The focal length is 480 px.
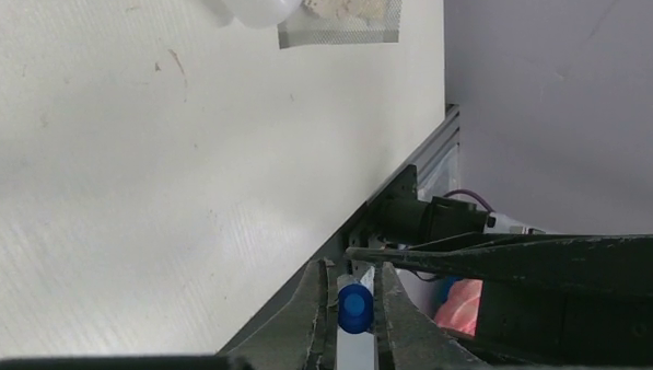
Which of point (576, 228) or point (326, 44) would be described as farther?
point (576, 228)

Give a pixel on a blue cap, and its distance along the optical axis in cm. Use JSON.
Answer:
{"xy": [354, 309], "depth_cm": 10.4}

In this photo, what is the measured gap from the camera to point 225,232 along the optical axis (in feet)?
1.27

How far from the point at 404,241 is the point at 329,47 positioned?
0.804 feet

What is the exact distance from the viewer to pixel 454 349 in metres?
0.08

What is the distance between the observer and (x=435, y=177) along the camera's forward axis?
753mm

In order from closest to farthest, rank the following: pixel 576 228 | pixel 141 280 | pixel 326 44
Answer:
pixel 141 280 < pixel 326 44 < pixel 576 228

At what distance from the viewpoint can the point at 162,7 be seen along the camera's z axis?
0.31 meters

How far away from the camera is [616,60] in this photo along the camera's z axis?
2.072 feet

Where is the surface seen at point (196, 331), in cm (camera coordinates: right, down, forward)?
(-10.2, 11.5, 37.6)

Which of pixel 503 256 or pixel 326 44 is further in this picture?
pixel 326 44

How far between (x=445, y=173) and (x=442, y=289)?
0.23 meters

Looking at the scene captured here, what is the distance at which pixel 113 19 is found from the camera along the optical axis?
282mm

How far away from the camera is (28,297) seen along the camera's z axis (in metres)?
0.26

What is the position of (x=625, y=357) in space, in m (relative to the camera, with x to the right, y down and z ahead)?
(0.110, 0.063, 0.162)

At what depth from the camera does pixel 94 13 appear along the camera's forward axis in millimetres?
273

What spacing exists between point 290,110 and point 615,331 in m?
0.33

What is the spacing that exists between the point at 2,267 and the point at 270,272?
0.23 m
